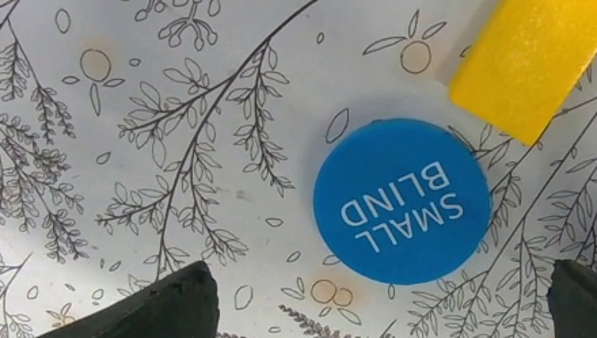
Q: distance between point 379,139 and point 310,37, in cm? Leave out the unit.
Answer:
3.2
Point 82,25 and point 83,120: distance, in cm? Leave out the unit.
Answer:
2.7
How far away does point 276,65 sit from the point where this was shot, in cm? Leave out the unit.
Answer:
16.4
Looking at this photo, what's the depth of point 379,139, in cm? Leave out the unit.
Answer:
15.9
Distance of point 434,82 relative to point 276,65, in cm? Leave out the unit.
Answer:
4.3
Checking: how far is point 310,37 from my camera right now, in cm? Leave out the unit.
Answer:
15.9
